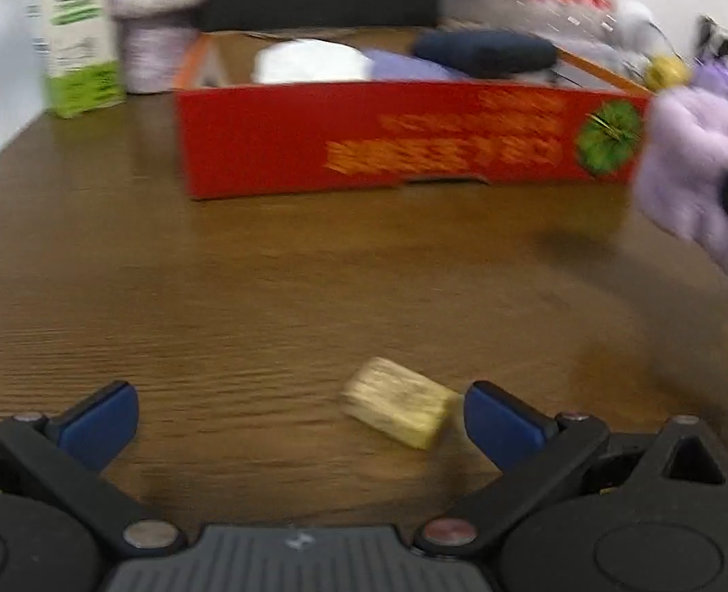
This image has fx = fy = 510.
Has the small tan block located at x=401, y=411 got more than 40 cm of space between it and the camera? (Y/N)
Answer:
N.
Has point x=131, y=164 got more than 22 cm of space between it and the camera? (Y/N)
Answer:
Y.
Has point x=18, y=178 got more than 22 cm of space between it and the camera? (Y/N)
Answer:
Y.
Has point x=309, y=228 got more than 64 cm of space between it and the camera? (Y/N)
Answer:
N.
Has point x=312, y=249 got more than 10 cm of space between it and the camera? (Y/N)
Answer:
Y.
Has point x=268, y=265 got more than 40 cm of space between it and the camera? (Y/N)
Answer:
N.
